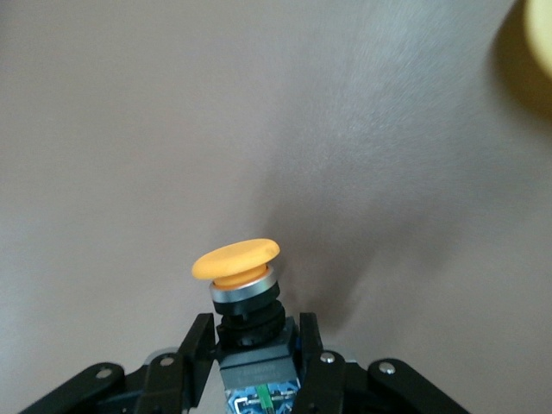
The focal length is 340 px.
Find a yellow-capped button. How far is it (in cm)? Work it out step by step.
Pixel: (236, 265)
Opposite edges: (199, 279), (279, 249)
Apparent span = sqrt((279 - 199)^2 + (279 - 249)^2) = 85 px
Real span: about 3.6 cm
Depth = focal length * real span / apparent span = 340 * 3.6 / 85 = 14.4 cm
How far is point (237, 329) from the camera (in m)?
0.14
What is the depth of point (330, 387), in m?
0.09
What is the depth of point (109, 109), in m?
0.20
